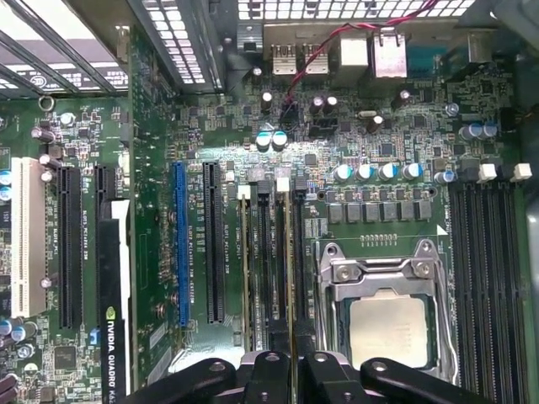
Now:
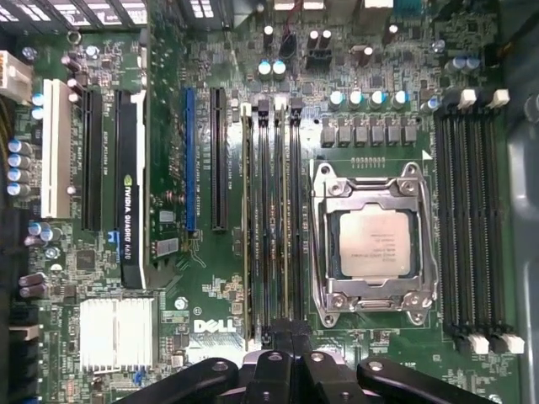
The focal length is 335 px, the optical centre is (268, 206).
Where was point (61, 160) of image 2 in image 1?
[33, 251]
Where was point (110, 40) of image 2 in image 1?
[88, 106]
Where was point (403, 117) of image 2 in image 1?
[416, 189]
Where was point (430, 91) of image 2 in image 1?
[444, 159]
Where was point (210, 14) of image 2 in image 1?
[201, 80]
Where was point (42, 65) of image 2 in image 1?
[10, 134]
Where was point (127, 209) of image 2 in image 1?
[111, 348]
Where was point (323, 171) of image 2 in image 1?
[330, 251]
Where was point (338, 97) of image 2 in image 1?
[345, 171]
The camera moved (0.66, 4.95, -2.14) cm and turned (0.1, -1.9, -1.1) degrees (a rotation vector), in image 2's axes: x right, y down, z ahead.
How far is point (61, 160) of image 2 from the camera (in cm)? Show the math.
Same point in image 1: (33, 251)
Lens distortion: small
Without the rotation = (33, 251) rotated by (-0.1, 1.9, 1.1) degrees = (48, 246)
Shift in y = 246 - 160 = 86 px
Pixels from centre = 246 - 206 = 40 px
Depth = (focal length * move down - pixels from centre * move ahead) / shift = (335 * 4.95 - 40 * (-2.14)) / 86 = (1658.25 - (-85.6)) / 86 = 1743.85 / 86 = 20.3 cm
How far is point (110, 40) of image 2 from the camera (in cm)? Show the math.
Same point in image 1: (88, 106)
Lens distortion: small
Without the rotation = (88, 106) rotated by (-0.1, 1.9, 1.1) degrees = (104, 105)
Shift in y = 105 - 40 = 65 px
Pixels from centre = 105 - 206 = -101 px
Depth = (focal length * move down - pixels from centre * move ahead) / shift = (335 * 4.95 - (-101) * (-2.14)) / 65 = (1658.25 - 216.14) / 65 = 1442.11 / 65 = 22.2 cm
